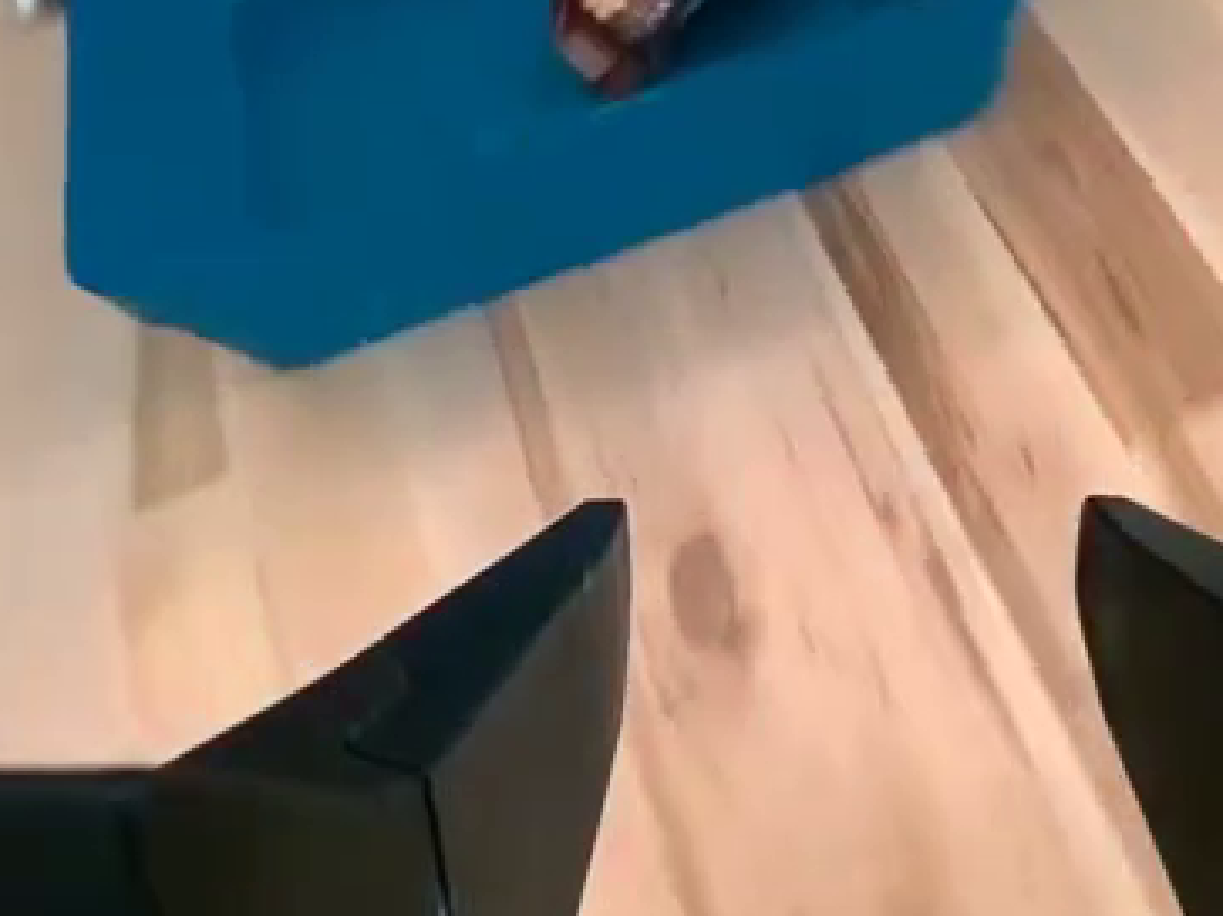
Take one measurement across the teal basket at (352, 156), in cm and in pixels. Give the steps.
Physical size ≈ 25.4 cm
Edge pixels: (72, 58), (1002, 58)
Apparent size = 1002 − 72 = 930 px
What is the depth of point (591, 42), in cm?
32.7
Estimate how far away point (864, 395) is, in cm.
28.8
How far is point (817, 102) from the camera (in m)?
0.28
